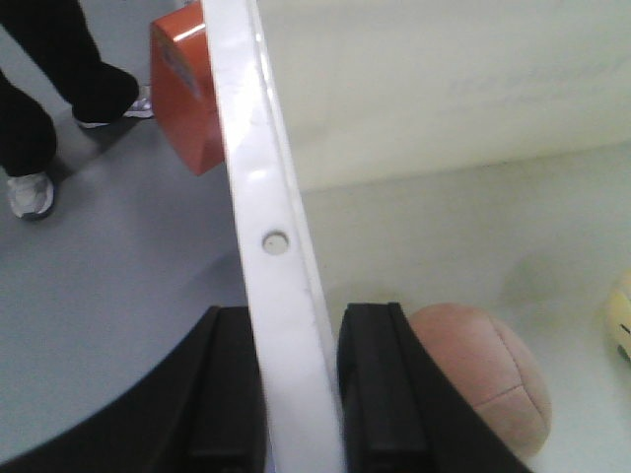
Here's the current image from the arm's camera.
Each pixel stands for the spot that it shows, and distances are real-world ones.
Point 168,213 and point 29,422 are 56 centimeters apart.
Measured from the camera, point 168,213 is 130 centimeters away.
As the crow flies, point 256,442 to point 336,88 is 22 centimeters.
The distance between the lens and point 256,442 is 8 centimeters.
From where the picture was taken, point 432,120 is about 31 centimeters away.
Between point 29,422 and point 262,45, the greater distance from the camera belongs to point 29,422.
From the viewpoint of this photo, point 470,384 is 26 centimeters away.
